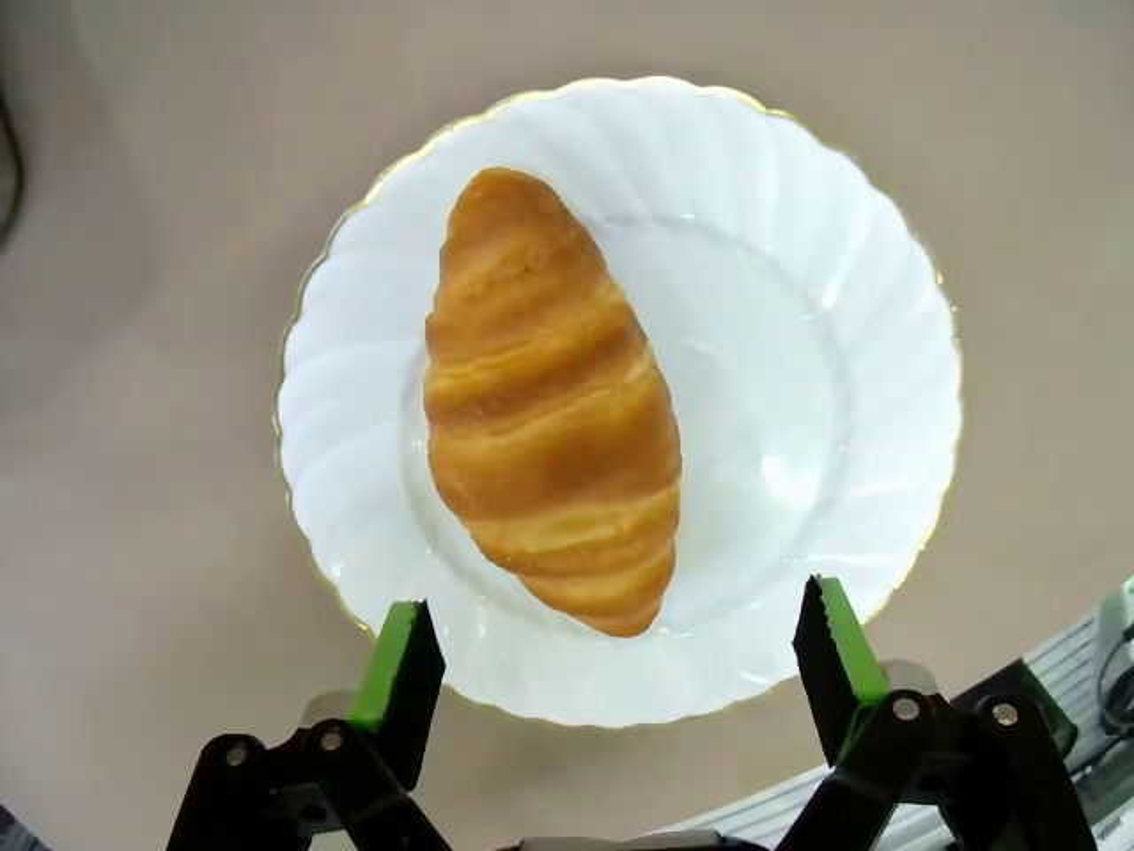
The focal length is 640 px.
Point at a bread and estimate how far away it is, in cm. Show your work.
Pixel: (553, 426)
Edges: (426, 402), (670, 402)
Apparent size = 670 - 426 = 244 px
Real size ≈ 6.3 cm
Depth = focal length × real size / apparent size = 640 × 6.3 / 244 = 16.5 cm
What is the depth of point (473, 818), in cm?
27.6
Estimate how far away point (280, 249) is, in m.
0.178
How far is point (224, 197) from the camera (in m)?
0.171
